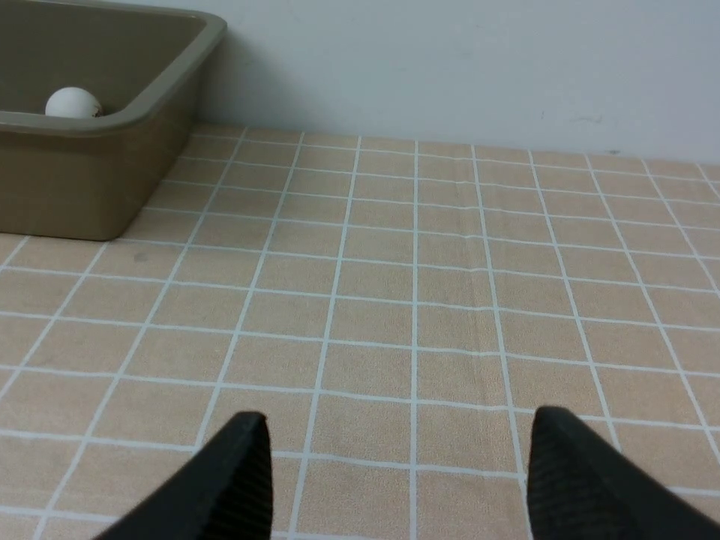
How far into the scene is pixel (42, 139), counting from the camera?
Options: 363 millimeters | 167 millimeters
363 millimeters
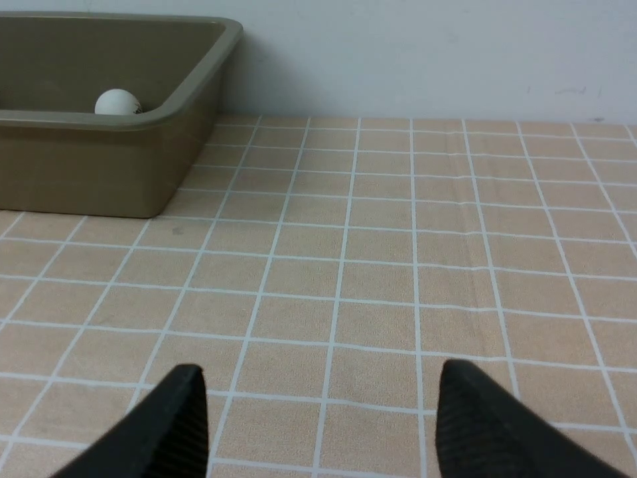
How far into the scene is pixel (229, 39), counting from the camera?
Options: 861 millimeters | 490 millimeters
490 millimeters
